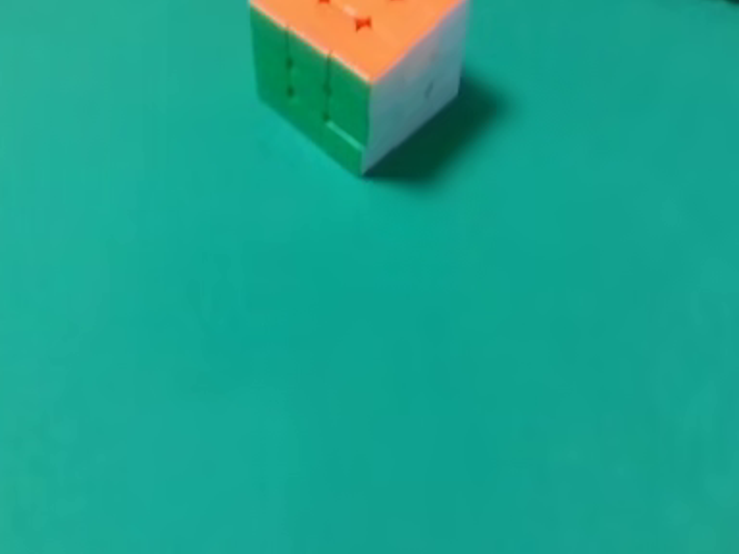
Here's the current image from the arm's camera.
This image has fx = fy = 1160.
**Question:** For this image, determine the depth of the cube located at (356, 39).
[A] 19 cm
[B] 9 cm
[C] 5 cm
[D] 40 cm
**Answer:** D

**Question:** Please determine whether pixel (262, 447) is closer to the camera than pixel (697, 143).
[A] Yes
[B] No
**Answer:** A

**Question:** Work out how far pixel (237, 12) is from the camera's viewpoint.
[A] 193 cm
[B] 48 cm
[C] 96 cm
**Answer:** B

